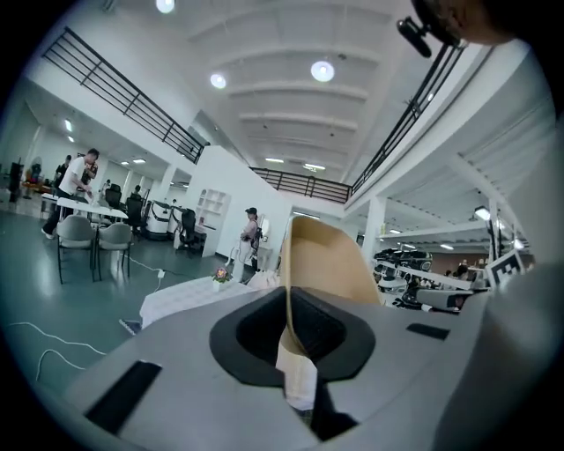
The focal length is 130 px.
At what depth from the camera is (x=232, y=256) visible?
318.9 centimetres

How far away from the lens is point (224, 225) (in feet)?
11.875

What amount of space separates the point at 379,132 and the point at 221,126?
5841 mm

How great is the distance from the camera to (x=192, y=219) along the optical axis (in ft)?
8.770

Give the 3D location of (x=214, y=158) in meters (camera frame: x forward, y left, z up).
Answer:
(3.854, 2.344, 2.171)

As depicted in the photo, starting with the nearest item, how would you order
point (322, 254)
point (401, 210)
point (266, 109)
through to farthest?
point (322, 254)
point (401, 210)
point (266, 109)

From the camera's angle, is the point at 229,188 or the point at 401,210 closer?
the point at 401,210

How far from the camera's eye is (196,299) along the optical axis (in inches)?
22.15

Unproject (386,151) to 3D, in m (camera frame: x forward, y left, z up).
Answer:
(2.273, -2.211, 1.581)

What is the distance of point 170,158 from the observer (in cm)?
301.7

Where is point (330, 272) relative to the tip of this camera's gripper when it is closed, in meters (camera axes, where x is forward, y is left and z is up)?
(0.054, -0.051, -0.012)

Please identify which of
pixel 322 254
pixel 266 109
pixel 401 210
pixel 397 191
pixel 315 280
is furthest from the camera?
pixel 266 109

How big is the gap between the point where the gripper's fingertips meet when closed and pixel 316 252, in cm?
8.1

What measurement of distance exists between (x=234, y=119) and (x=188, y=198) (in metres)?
4.063

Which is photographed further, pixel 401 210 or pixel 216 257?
pixel 216 257

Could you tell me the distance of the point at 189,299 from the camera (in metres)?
0.531

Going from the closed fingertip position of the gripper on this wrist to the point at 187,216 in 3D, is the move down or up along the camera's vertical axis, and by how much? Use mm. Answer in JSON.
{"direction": "up", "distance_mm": 216}

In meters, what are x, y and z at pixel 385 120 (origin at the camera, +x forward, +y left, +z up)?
(2.711, -2.916, 3.002)

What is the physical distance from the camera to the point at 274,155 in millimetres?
7186

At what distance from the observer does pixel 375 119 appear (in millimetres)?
2861

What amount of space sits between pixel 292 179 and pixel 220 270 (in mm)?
4903

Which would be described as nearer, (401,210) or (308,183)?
(401,210)

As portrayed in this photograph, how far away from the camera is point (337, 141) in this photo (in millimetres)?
5179

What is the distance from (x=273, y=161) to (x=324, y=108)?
13.615ft

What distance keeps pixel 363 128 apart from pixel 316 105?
1.885m

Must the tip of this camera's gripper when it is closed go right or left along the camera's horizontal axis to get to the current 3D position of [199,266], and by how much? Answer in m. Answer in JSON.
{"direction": "left", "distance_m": 1.833}

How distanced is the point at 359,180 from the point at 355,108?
263.8 cm
